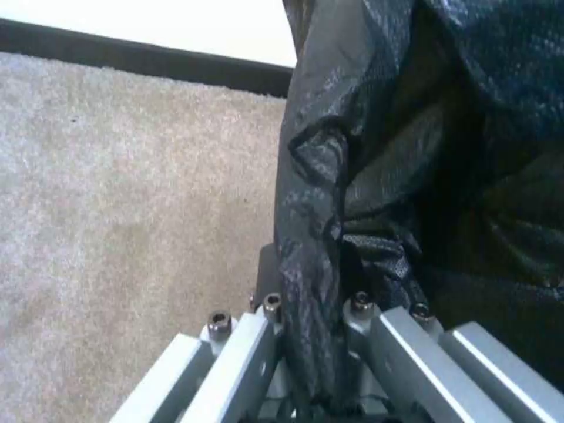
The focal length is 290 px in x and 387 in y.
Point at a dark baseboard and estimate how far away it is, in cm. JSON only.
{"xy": [24, 39], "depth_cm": 52.9}
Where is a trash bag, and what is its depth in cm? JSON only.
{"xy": [420, 183], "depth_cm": 15.6}
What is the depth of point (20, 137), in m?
0.494
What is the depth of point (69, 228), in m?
0.448
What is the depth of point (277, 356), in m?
0.097
